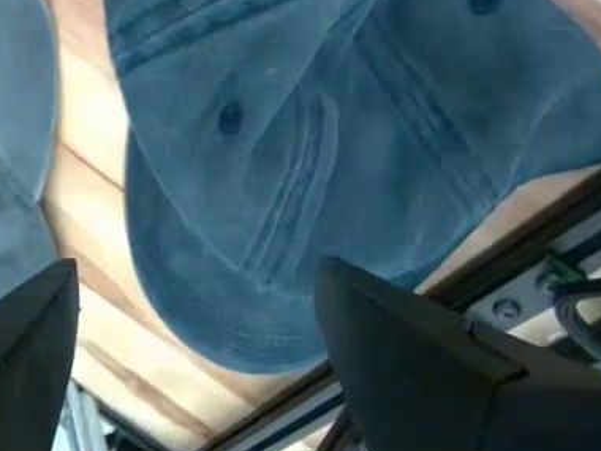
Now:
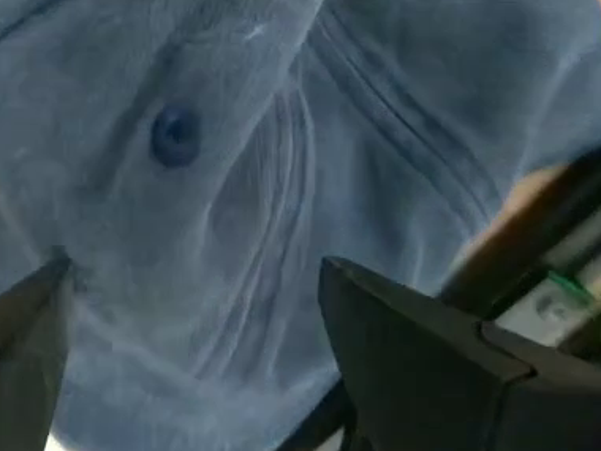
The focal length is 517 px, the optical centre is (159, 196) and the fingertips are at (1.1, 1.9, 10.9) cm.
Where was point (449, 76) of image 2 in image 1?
[466, 93]
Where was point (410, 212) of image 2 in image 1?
[417, 188]
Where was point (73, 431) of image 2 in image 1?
[171, 309]
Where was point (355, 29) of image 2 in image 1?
[402, 52]
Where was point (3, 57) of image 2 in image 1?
[150, 67]
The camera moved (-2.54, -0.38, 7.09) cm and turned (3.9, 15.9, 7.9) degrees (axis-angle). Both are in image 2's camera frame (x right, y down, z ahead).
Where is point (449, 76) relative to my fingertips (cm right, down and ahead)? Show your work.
Match in image 1: (466, 93)
Lens distortion: small
Without the rotation = (466, 93) rotated by (-3.9, -15.9, -7.9) degrees = (281, 111)
Parallax in x = 281 - 449 = -168 px
Pixels from centre = 281 - 159 = 122 px
Depth = (focal length * move right - pixels from centre * move ahead) / parallax = (517 * (-2.54) - 122 * 7.09) / (-168) = (-1313.18 - 864.98) / (-168) = -2178.16 / (-168) = 13.0 cm
Right of the camera = (x - centre x) * depth / focal length = (449 - 159) * 13.0 / 517 = 7.3 cm
Down from the camera = (y - centre y) * depth / focal length = (76 - 196) * 13.0 / 517 = -3.0 cm
From the fingertips = (right, down, depth) - fingertips = (7.3, -3.0, 13.0) - (1.1, 1.9, 10.9) = (6.2, -4.9, 2.1) cm
Is that point where the fingertips would close? no
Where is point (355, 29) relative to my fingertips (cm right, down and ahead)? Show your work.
Match in image 1: (402, 52)
Lens distortion: small
Without the rotation = (402, 52) rotated by (-3.9, -15.9, -7.9) degrees = (224, 79)
Parallax in x = 224 - 355 = -131 px
Pixels from centre = 224 - 159 = 65 px
Depth = (focal length * move right - pixels from centre * move ahead) / parallax = (517 * (-2.54) - 65 * 7.09) / (-131) = (-1313.18 - 460.85) / (-131) = -1774.03 / (-131) = 13.5 cm
Right of the camera = (x - centre x) * depth / focal length = (355 - 159) * 13.5 / 517 = 5.1 cm
Down from the camera = (y - centre y) * depth / focal length = (29 - 196) * 13.5 / 517 = -4.4 cm
From the fingertips = (right, down, depth) - fingertips = (5.1, -4.4, 13.5) - (1.1, 1.9, 10.9) = (4.0, -6.3, 2.6) cm
Is that point where the fingertips would close? no
